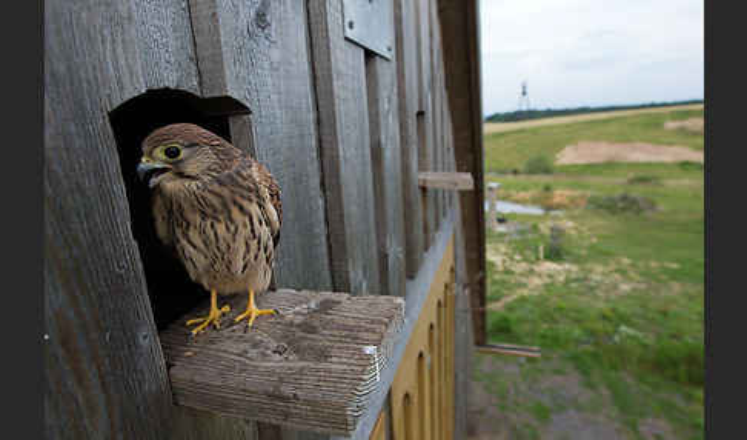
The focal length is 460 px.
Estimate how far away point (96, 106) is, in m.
0.324
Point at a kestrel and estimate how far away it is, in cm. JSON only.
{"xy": [214, 213], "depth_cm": 41.1}
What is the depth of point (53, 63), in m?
0.297
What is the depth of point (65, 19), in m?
0.308
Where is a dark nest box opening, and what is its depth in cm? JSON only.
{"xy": [128, 148], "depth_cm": 52.1}
